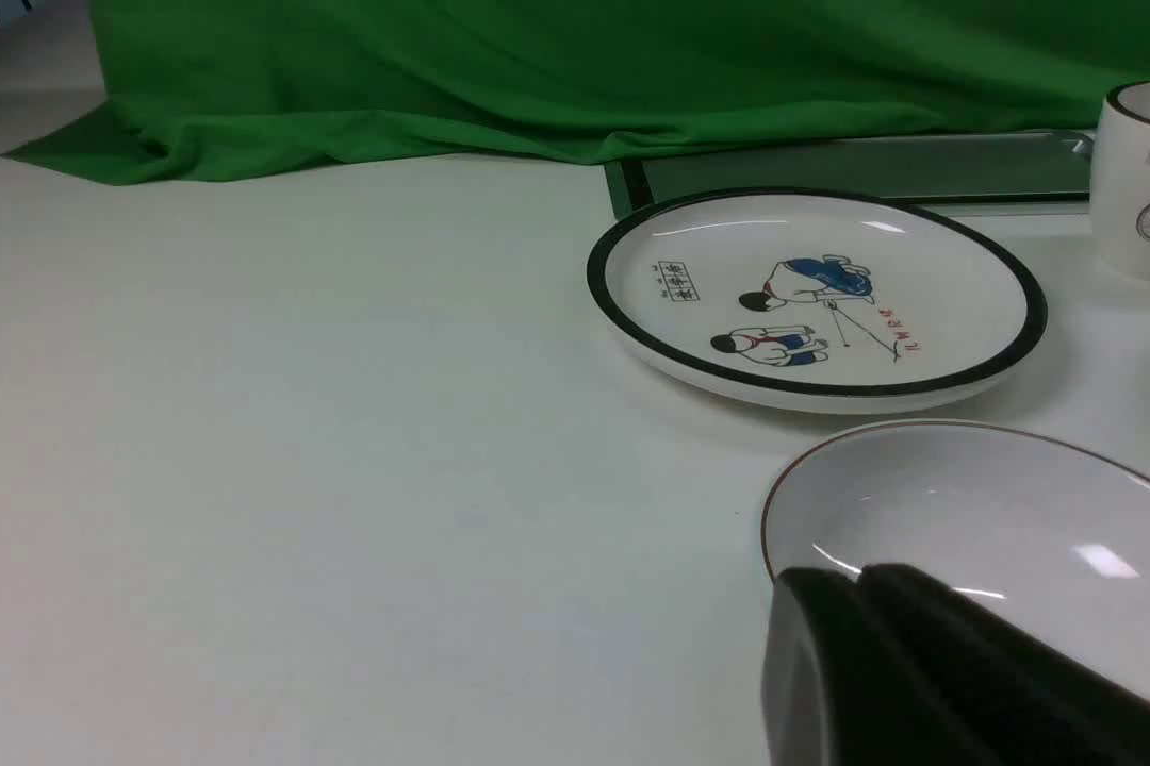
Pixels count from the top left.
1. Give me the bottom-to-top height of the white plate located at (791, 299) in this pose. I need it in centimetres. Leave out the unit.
2.4
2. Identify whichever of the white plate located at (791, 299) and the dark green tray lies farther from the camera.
dark green tray
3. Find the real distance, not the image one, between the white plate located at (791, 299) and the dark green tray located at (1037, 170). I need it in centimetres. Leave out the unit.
23.3
